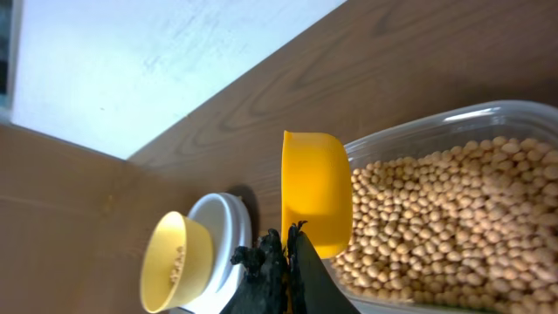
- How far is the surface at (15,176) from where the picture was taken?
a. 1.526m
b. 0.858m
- b
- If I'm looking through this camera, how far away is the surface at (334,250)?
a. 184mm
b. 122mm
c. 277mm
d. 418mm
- b
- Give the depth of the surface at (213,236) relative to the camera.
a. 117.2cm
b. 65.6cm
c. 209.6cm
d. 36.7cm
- d
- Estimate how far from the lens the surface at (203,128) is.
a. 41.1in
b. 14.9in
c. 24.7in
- c
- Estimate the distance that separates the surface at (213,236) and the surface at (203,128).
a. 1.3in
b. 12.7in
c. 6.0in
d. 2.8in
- b
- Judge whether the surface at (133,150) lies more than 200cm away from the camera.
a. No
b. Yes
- a
